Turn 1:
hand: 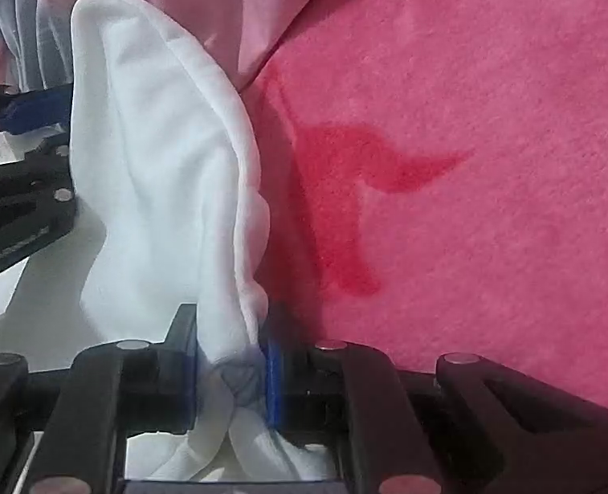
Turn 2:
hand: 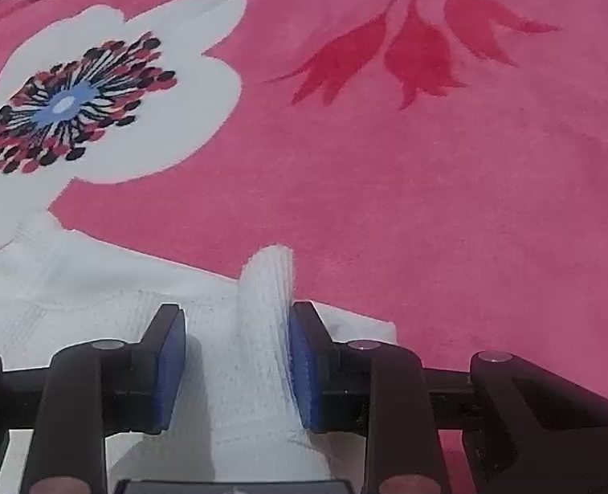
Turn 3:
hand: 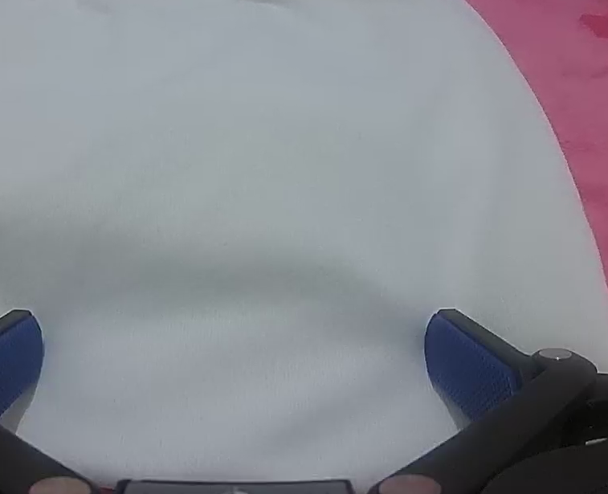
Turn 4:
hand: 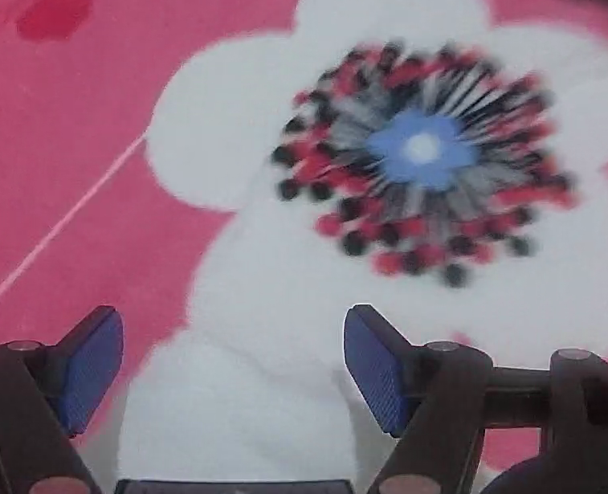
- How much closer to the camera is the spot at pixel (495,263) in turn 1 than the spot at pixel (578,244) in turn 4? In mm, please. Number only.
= 117
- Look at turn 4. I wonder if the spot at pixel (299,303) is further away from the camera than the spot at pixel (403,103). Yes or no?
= no
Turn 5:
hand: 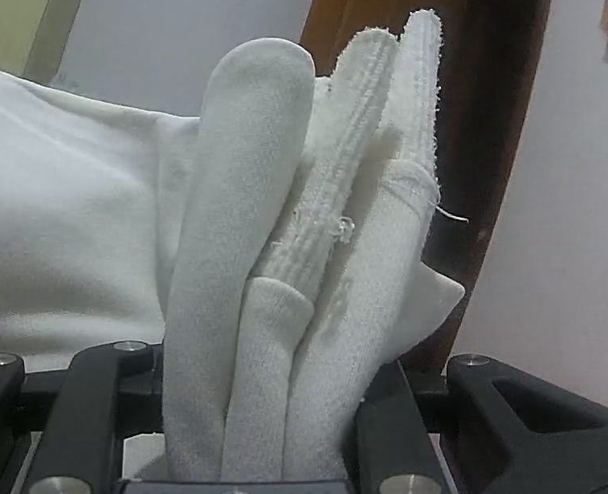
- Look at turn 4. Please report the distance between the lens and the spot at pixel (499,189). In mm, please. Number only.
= 250
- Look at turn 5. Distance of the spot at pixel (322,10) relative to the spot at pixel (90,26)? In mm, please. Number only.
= 1001
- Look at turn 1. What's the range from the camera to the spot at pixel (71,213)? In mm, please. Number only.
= 221
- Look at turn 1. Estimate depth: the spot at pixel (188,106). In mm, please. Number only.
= 155
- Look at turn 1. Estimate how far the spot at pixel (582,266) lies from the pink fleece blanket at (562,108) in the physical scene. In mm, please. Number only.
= 42
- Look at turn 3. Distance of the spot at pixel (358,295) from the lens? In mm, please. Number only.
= 150
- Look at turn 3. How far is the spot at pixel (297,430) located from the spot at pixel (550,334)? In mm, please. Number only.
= 70
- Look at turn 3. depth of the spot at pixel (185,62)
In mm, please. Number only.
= 211
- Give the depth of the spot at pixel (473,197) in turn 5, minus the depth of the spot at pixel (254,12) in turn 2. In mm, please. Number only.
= 1773
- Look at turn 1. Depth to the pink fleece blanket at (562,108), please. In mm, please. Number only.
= 129
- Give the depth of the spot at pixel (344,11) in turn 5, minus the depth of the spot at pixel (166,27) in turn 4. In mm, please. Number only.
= 1910
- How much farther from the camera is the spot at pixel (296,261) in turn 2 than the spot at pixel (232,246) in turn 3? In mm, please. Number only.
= 57
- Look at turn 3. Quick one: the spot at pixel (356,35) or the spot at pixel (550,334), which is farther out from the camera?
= spot at pixel (356,35)
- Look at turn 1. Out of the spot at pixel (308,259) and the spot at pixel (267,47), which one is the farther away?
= spot at pixel (267,47)
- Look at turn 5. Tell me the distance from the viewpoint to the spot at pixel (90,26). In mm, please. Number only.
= 2321
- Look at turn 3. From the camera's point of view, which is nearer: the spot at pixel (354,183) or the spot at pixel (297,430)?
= spot at pixel (297,430)
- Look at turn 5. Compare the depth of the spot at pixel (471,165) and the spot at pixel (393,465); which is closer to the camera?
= spot at pixel (393,465)
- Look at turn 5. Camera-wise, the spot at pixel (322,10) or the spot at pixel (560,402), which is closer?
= spot at pixel (560,402)
